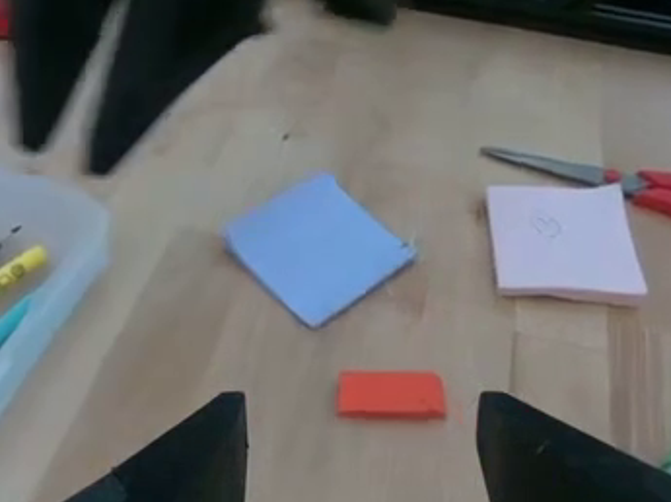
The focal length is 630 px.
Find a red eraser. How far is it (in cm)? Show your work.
Position in the image: (378, 394)
Opposite edges: (339, 395), (444, 395)
Apparent size = 444 - 339 = 105 px
Actual size ~ 4.8 cm
Distance from the camera = focal length * actual size / apparent size = 630 * 4.8 / 105 = 28.8 cm
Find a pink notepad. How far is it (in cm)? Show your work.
Position in the image: (561, 232)
Opposite edges: (493, 247), (633, 244)
Apparent size = sqrt((633 - 493)**2 + (247 - 244)**2) = 140 px
Actual size ~ 7.4 cm
Distance from the camera = focal length * actual size / apparent size = 630 * 7.4 / 140 = 33.3 cm
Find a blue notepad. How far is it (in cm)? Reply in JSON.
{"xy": [310, 242], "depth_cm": 34.0}
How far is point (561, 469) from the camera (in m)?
0.078
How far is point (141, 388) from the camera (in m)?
0.288
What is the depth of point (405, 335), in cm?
31.3
